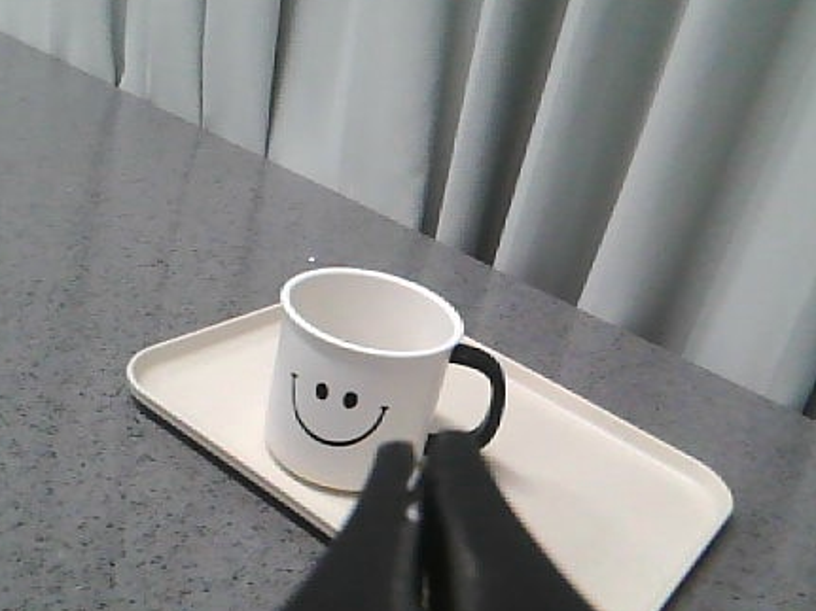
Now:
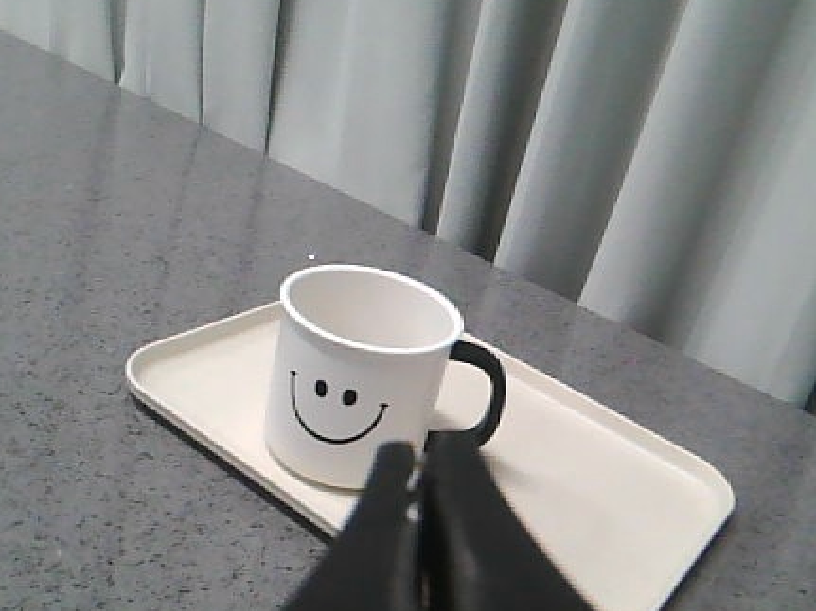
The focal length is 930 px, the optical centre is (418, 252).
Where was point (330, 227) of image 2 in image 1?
[330, 230]
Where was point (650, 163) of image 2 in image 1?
[649, 166]
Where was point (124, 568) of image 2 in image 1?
[125, 569]
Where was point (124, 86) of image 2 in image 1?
[124, 88]
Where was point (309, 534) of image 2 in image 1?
[309, 535]
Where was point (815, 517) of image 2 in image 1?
[813, 519]
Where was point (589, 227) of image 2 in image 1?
[589, 230]
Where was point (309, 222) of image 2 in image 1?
[309, 224]
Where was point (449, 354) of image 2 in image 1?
[449, 357]
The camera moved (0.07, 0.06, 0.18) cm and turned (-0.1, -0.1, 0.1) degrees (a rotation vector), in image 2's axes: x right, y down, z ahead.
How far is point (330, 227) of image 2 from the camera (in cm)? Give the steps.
Match in image 1: (330, 230)
Lens distortion: small
With the camera's turn undone = (330, 230) rotated by (0.1, 0.1, -0.1) degrees = (332, 229)
Disparity in x = 332 − 330 = 2 px, too small to triangulate
Estimated depth ≈ 79.1 cm
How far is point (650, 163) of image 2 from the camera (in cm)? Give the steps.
Match in image 1: (649, 166)
Lens distortion: small
With the camera's turn undone = (649, 166) rotated by (0.1, 0.1, -0.1) degrees = (651, 164)
Disparity in x = 651 − 650 = 1 px, too small to triangulate
Estimated depth ≈ 70.1 cm
